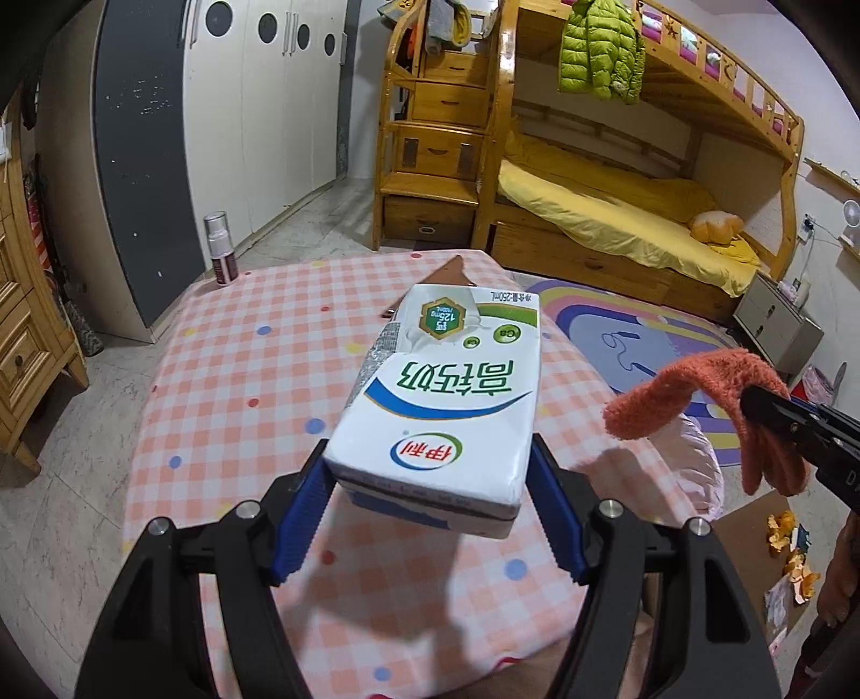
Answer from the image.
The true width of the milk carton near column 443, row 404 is 6cm.
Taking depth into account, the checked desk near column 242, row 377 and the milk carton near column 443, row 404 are 23cm apart.
